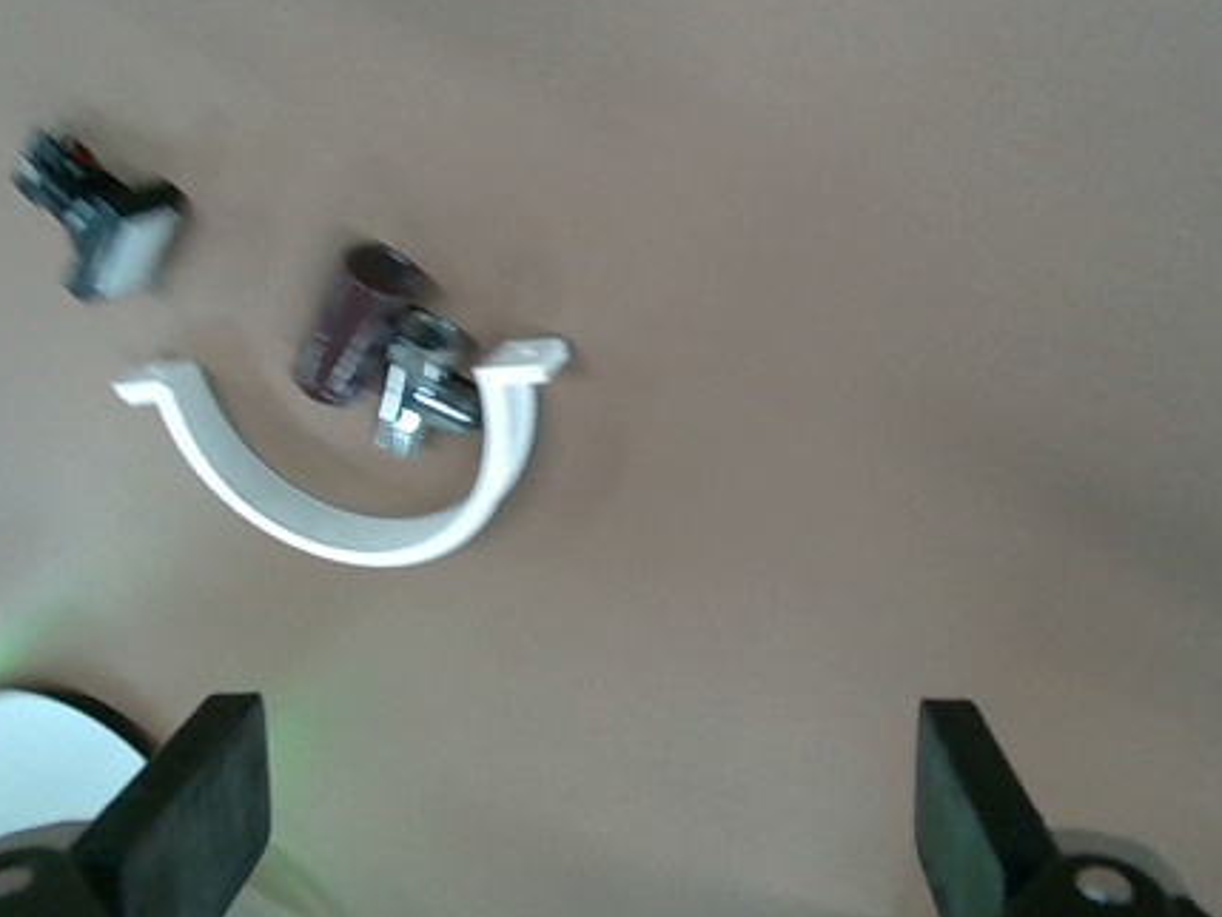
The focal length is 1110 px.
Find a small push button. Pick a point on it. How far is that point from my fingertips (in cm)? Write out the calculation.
Where the fingertips would meet: pixel (592, 759), depth ≈ 16.4 cm
Small push button: pixel (95, 206), depth ≈ 42.0 cm
Ahead = object depth - fingertip depth = 42.0 - 16.4 = 25.6 cm
Right of the fingertips ≈ -20.6 cm
Down from the fingertips ≈ -11.4 cm
Distance = √(ahead² + right² + down²) = √(25.6² + (-20.6)² + (-11.4)²) = 34.8 cm
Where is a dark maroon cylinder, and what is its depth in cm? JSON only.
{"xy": [351, 320], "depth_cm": 40.8}
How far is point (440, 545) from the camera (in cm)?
45.0
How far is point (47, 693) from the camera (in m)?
0.603
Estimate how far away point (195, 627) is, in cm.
54.6
